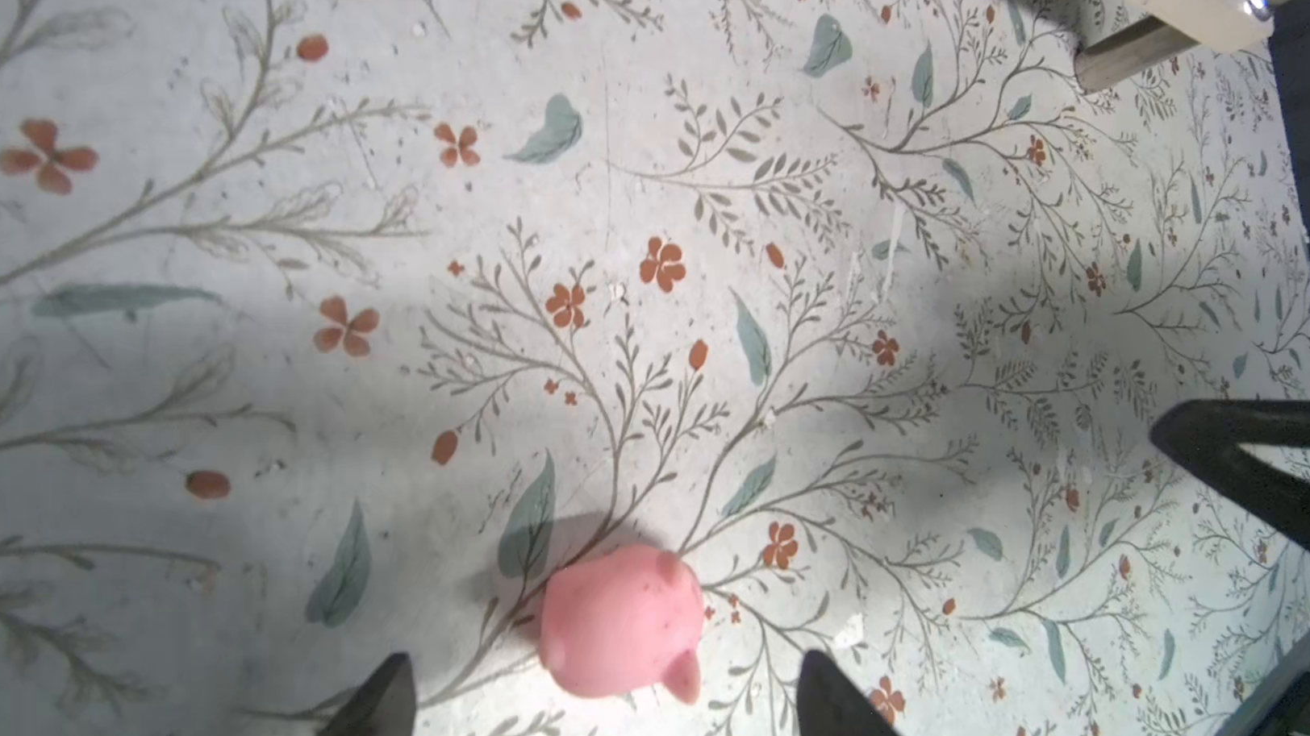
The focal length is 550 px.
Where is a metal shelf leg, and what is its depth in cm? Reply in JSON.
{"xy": [1138, 44], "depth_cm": 28.2}
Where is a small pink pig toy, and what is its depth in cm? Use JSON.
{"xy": [618, 621], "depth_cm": 12.7}
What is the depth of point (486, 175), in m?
0.149
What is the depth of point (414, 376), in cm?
13.6
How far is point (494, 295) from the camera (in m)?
0.147
